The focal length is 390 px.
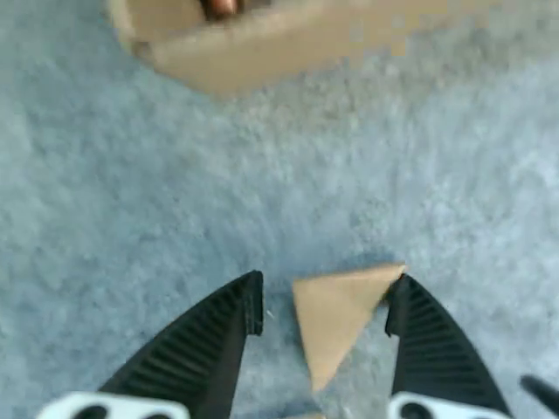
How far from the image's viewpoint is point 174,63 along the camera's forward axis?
8.1 centimetres

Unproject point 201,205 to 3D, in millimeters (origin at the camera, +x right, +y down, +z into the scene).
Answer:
(-29, -1, 130)

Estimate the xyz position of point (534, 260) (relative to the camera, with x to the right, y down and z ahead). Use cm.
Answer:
(7.0, 1.5, 11.4)

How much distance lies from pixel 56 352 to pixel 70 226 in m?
0.047

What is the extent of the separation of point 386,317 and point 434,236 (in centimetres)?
2.9

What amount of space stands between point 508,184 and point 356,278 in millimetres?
51

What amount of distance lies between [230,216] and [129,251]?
0.126 feet

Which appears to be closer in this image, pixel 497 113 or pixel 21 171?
pixel 497 113

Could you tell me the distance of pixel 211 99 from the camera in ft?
0.415

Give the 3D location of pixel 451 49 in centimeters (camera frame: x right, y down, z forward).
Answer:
(4.6, -4.6, 11.3)

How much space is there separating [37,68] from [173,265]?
0.083 m

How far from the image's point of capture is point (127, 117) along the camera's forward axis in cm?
13.2

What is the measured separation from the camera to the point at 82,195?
0.138 m

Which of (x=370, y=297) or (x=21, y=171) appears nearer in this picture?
(x=370, y=297)

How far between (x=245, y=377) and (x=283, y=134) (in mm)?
81

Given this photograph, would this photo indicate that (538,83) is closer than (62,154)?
Yes

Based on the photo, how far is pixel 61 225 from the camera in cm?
14.0

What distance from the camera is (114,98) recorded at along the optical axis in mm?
132

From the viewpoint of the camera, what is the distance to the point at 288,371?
0.129 meters

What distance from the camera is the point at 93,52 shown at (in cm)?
13.2

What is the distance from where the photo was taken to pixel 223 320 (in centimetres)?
10.2
